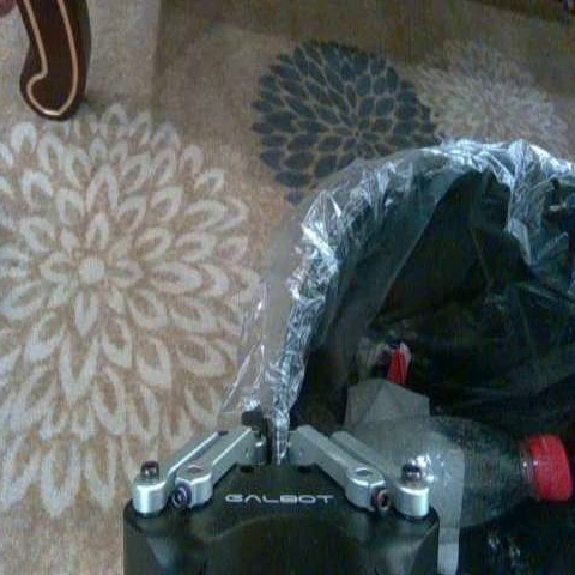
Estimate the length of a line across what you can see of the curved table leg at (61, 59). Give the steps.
True size: about 8.2 cm
Edges: (25, 59), (88, 59)
Size in pixels = 88 - 25 = 63 px
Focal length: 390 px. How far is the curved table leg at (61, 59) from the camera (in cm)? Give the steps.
Depth = focal length * true size / size in pixels = 390 * 8.2 / 63 = 50.8 cm
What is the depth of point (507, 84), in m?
0.824
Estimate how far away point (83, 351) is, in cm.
46.5
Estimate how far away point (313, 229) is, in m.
0.177
